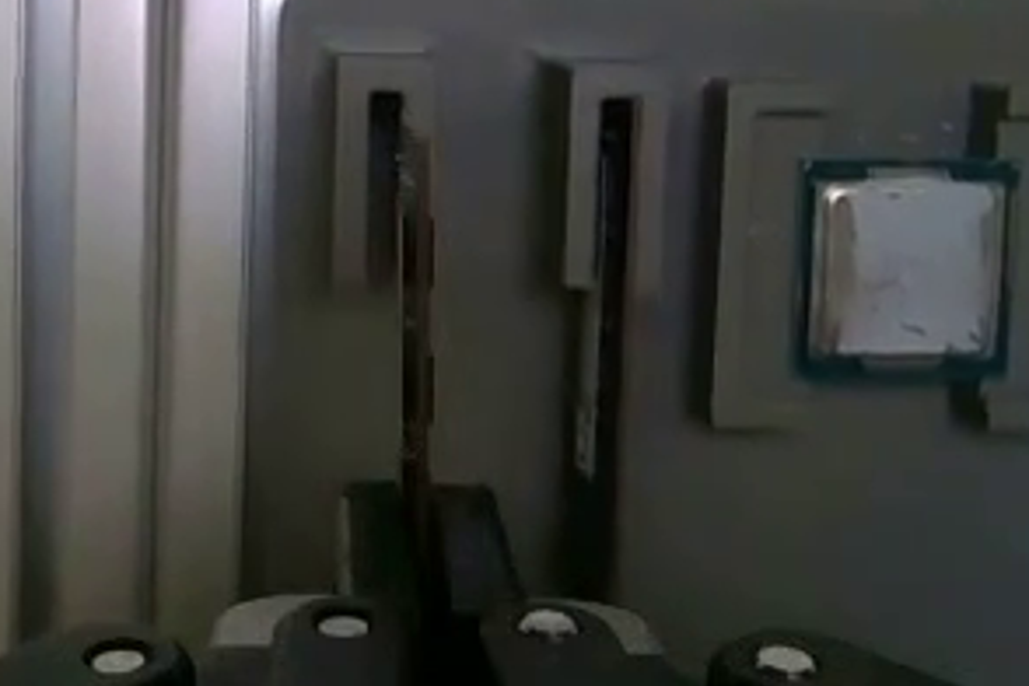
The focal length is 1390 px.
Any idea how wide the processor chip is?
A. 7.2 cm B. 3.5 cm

B

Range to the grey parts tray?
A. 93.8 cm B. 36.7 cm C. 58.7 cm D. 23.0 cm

D

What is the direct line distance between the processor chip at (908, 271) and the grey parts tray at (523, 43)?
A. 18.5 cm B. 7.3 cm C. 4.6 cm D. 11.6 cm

B

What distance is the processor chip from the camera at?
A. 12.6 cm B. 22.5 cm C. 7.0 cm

B

